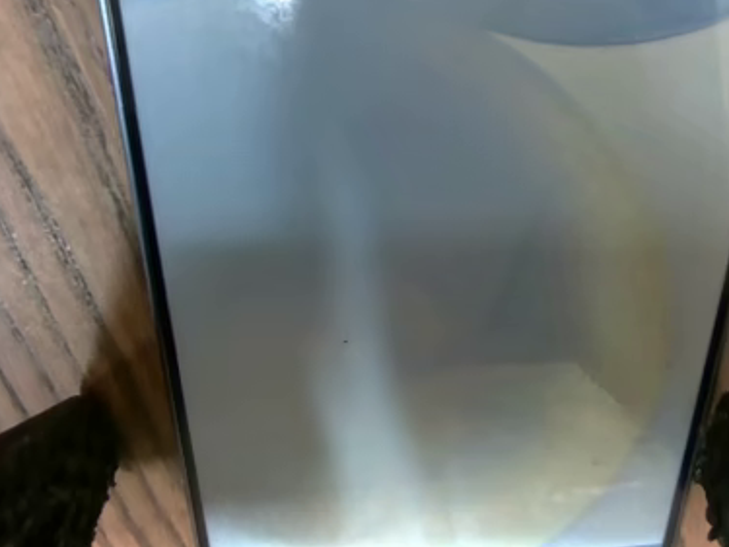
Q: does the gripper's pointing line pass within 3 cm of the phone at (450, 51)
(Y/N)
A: N
